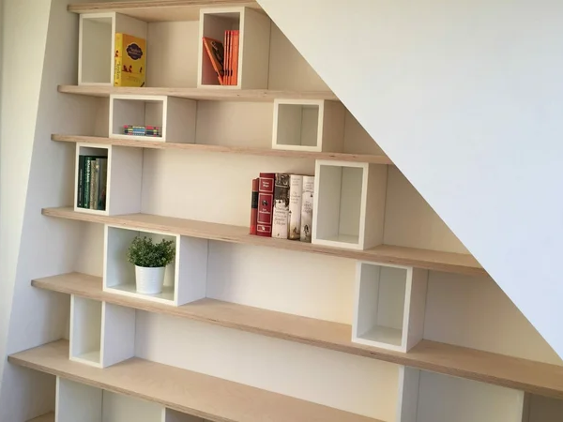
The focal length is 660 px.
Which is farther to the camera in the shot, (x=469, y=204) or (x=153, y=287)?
(x=153, y=287)

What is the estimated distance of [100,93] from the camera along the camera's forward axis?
3019 mm

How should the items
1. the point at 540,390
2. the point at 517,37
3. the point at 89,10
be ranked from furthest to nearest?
1. the point at 89,10
2. the point at 540,390
3. the point at 517,37

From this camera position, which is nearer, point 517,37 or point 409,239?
point 517,37

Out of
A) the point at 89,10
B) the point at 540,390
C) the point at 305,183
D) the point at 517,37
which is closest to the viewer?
the point at 517,37

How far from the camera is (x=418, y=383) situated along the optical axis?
2605 mm

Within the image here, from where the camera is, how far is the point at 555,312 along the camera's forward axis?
1.50 m

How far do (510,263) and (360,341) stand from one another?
40.8 inches

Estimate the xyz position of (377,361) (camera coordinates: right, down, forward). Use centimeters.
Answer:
(39, 61, 267)

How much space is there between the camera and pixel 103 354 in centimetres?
307

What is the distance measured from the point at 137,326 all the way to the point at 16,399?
715 millimetres

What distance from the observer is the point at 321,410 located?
275 cm

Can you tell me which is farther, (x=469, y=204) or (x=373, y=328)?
(x=373, y=328)

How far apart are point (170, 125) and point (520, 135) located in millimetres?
1694

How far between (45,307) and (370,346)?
1767mm

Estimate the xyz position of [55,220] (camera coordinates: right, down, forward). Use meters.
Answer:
(-1.13, 0.05, 3.30)

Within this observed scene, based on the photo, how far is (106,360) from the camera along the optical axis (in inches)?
122

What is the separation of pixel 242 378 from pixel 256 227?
2.49ft

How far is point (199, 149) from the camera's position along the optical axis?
8.94ft

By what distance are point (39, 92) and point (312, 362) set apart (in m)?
1.75

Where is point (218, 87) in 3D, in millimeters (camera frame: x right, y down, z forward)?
(-261, -508, 2704)

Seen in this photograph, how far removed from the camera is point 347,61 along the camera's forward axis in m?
1.79

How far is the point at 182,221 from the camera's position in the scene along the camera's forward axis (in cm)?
300
